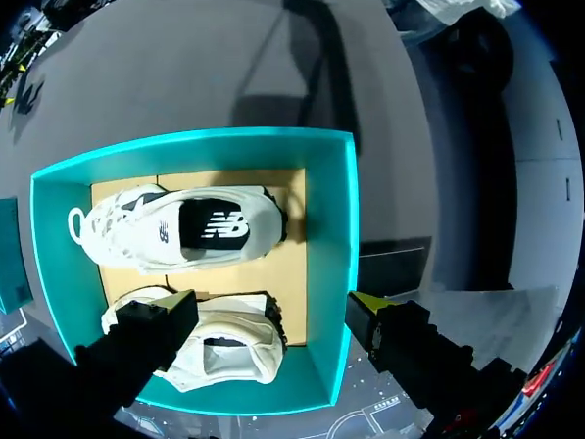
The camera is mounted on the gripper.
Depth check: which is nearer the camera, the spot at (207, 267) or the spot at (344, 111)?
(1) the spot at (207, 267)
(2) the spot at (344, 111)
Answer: 1
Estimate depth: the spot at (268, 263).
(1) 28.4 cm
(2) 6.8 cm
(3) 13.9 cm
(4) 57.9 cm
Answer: 1
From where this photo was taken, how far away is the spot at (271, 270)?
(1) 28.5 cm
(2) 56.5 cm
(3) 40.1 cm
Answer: 1
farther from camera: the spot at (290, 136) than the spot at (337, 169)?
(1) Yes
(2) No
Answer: 2
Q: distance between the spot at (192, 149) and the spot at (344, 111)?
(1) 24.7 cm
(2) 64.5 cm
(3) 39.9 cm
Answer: 1
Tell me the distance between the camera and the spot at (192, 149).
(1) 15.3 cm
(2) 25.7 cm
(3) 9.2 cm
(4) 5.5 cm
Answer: 1
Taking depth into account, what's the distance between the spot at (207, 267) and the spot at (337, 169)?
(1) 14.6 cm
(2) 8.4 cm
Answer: 1
